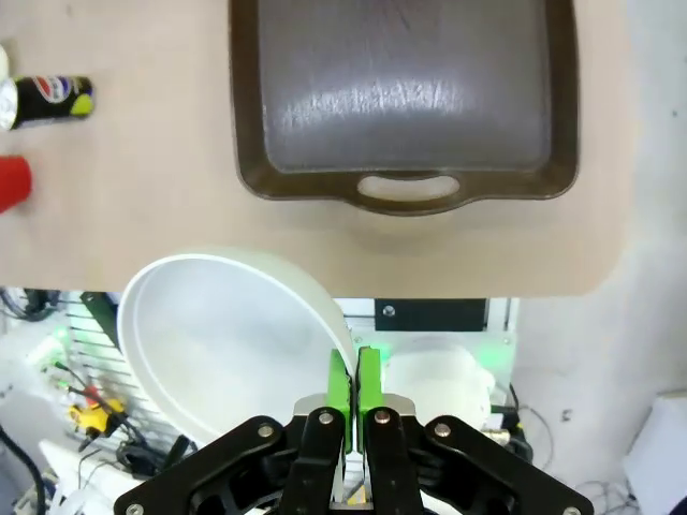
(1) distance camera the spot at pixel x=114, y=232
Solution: 38.7 cm
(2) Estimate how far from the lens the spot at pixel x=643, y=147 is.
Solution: 105.8 cm
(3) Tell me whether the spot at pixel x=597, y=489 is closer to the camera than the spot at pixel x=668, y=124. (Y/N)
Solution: N
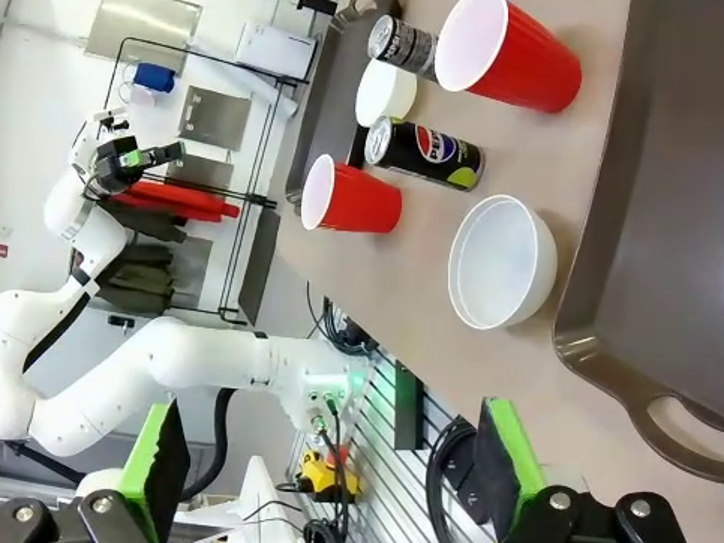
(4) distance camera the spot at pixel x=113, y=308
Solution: 387.0 cm
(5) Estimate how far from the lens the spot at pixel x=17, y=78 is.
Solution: 358.5 cm
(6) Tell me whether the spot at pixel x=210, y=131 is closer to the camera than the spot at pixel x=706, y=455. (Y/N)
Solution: N
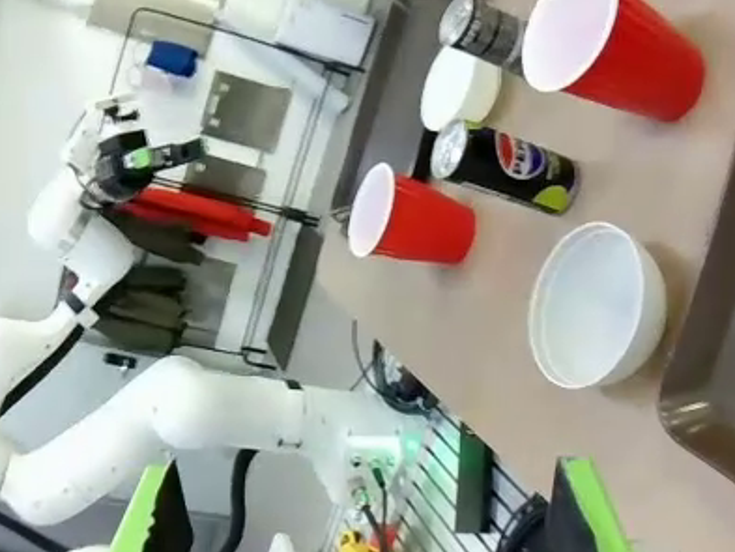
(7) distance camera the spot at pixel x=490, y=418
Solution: 58.9 cm
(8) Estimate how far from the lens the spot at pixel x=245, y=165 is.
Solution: 423.4 cm
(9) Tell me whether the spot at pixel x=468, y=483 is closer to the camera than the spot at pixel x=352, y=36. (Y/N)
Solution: Y
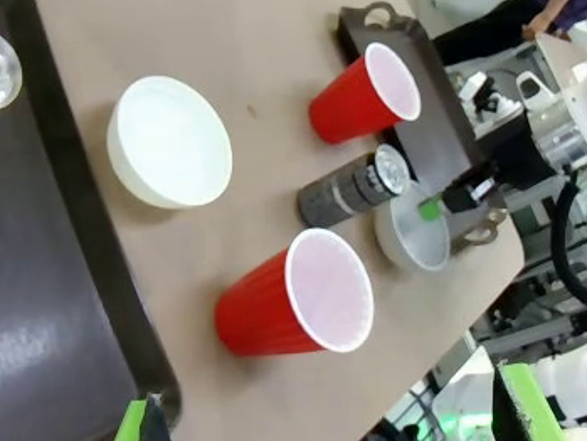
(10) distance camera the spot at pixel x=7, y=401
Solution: 36.6 cm
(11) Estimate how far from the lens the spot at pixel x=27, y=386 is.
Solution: 38.5 cm
